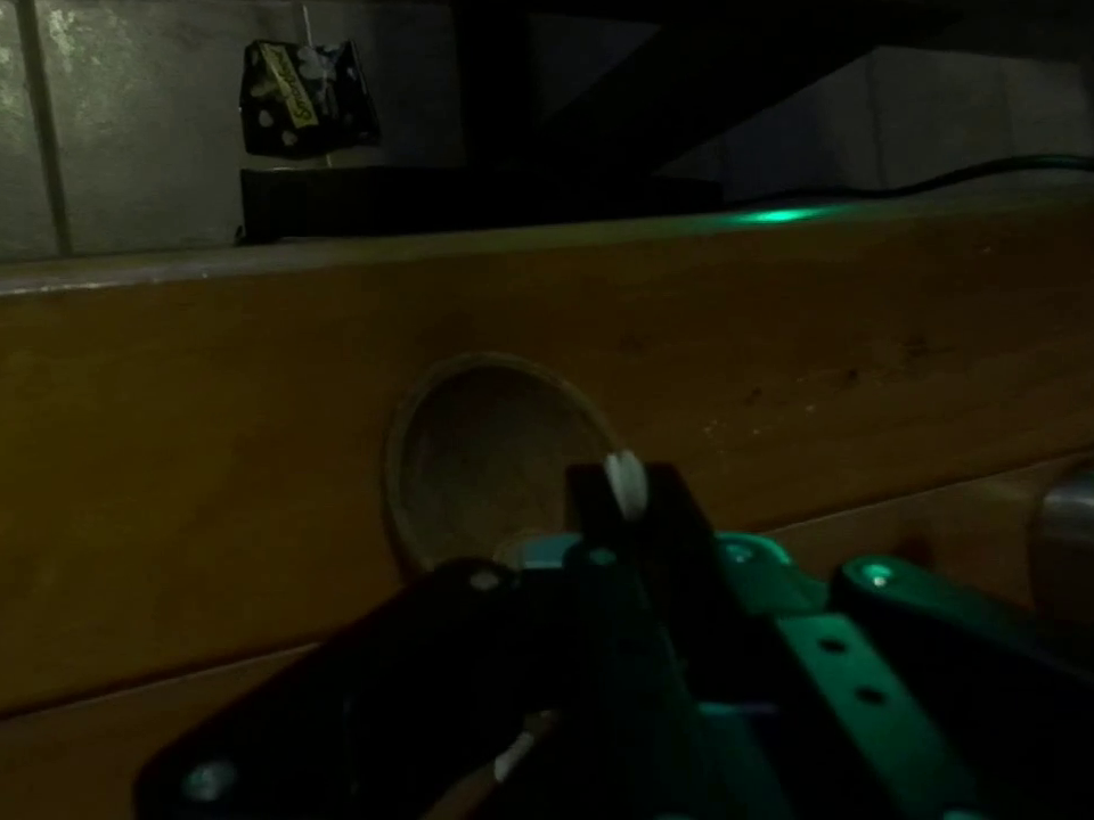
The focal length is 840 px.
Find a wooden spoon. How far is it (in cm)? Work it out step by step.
Location: (481, 462)
Endpoints: (382, 478), (611, 432)
Span in the image = √((611 − 382)² + (478 − 432)²) = 234 px
Physical span ≈ 5.3 cm
Depth = focal length × physical span / span in the image = 840 × 5.3 / 234 = 19.0 cm
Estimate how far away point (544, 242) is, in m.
0.202
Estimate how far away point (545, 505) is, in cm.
19.3
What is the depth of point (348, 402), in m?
0.183
